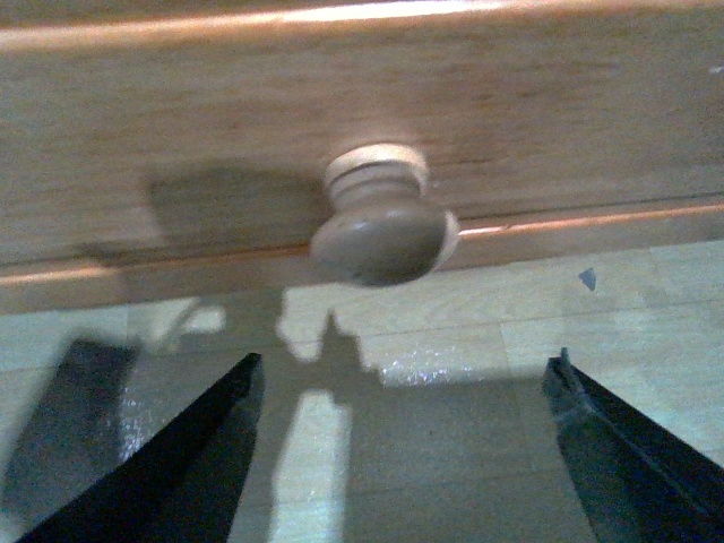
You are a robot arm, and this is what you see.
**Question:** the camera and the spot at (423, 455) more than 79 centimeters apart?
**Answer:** Nope.

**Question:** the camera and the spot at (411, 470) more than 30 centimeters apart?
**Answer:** Yep.

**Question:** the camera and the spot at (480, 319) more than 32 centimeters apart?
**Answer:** Yep.

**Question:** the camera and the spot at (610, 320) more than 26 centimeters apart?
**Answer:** Yep.

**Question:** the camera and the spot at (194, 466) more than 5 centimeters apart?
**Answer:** Yep.

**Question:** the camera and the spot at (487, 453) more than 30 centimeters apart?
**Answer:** Yep.

